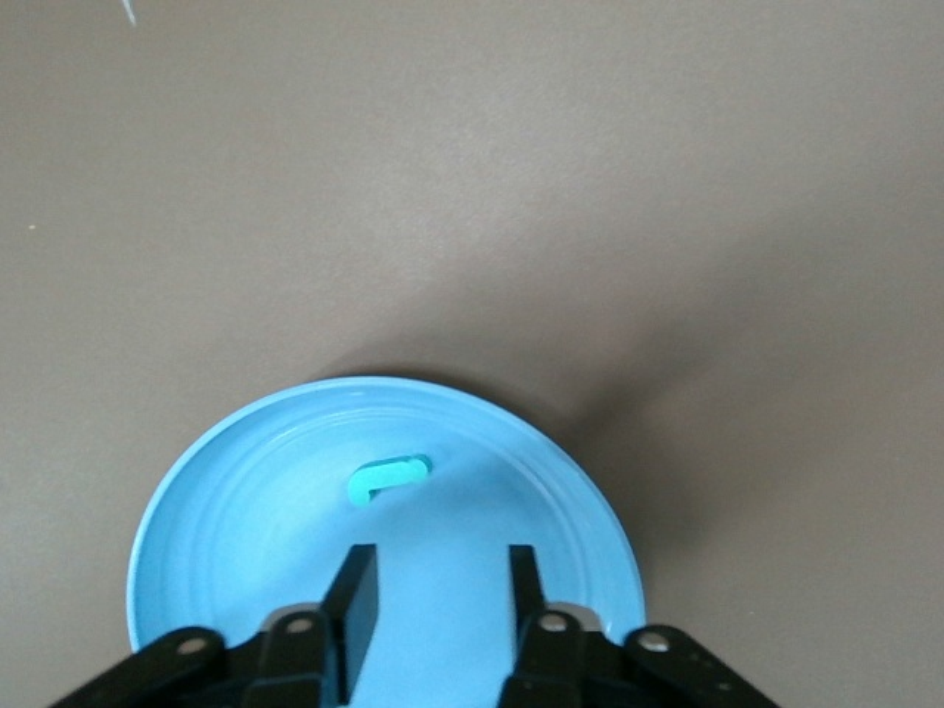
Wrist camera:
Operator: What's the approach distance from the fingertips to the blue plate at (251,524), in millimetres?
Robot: 64
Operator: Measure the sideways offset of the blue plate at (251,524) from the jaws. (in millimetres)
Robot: left: 80
